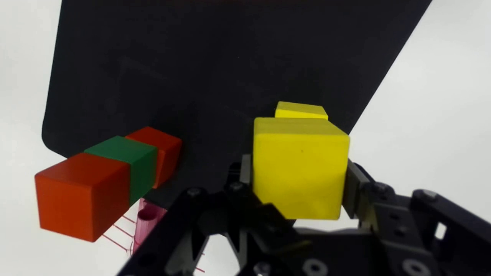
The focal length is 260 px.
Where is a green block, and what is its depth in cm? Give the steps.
Location: (120, 148)
Edges: (111, 138), (151, 187)
Apparent size = sqrt((151 - 111)^2 + (187 - 138)^2) = 63 px
Actual size ≈ 6.6 cm
Depth = focal length * actual size / apparent size = 260 * 6.6 / 63 = 27.2 cm
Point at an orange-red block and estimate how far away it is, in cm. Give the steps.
Location: (82, 186)
Edges: (71, 236), (90, 154)
Apparent size = sqrt((90 - 71)^2 + (236 - 154)^2) = 84 px
Actual size ≈ 6.8 cm
Depth = focal length * actual size / apparent size = 260 * 6.8 / 84 = 21.0 cm
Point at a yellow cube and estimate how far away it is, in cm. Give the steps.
Location: (300, 145)
Edges: (253, 167), (346, 169)
Apparent size = sqrt((346 - 253)^2 + (169 - 167)^2) = 93 px
Actual size ≈ 5.1 cm
Depth = focal length * actual size / apparent size = 260 * 5.1 / 93 = 14.3 cm
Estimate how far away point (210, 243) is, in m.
0.377
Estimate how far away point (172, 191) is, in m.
0.361
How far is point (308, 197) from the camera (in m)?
0.150
